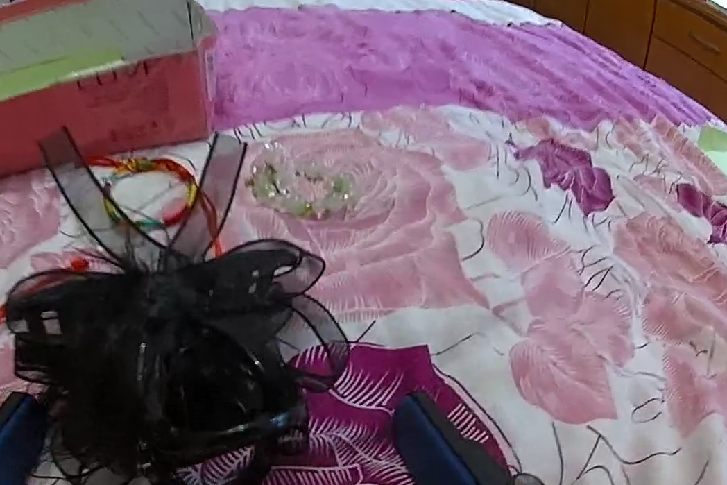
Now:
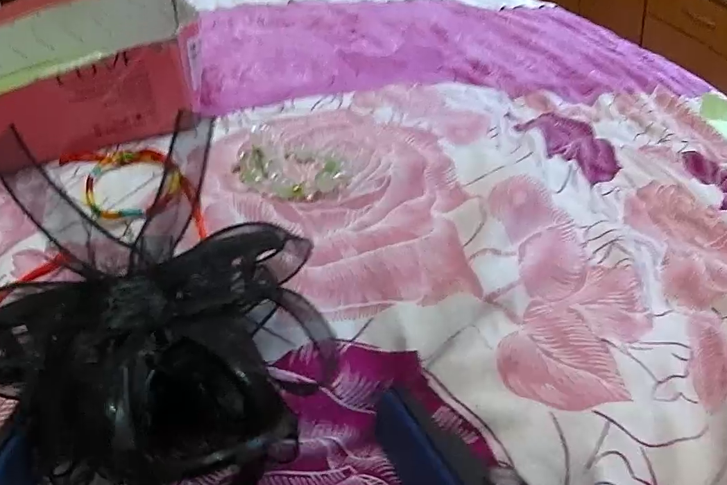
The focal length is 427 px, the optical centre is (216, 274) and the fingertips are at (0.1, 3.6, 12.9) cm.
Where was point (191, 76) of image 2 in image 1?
[208, 87]
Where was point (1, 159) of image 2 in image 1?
[15, 158]
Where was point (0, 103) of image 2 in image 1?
[18, 103]
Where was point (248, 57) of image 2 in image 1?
[261, 67]
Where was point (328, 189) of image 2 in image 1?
[336, 209]
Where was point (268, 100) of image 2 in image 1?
[280, 115]
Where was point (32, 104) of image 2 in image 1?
[50, 106]
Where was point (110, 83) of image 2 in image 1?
[129, 90]
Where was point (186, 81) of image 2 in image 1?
[202, 92]
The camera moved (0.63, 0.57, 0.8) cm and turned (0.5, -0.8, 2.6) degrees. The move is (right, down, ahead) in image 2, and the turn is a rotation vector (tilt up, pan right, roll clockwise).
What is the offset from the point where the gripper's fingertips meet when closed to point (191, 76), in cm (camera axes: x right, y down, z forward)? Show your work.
Same point in image 1: (208, 87)
Lens distortion: too large to triangulate
Depth ≈ 20.4 cm
Right of the camera ≈ -1.3 cm
Down from the camera ≈ -10.2 cm
From the fingertips = (right, down, depth) − fingertips = (-1.3, -10.2, 20.4) − (0.1, 3.6, 12.9) = (-1.4, -13.8, 7.5) cm
Between the fingers? no
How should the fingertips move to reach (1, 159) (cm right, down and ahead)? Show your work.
Same point in image 1: (15, 158)
Lens distortion: too large to triangulate
Depth ≈ 20.3 cm
Right of the camera ≈ -11.6 cm
Down from the camera ≈ -6.2 cm
From the fingertips = (right, down, depth) − fingertips = (-11.6, -6.2, 20.3) − (0.1, 3.6, 12.9) = (-11.7, -9.8, 7.4) cm
Between the fingers? no
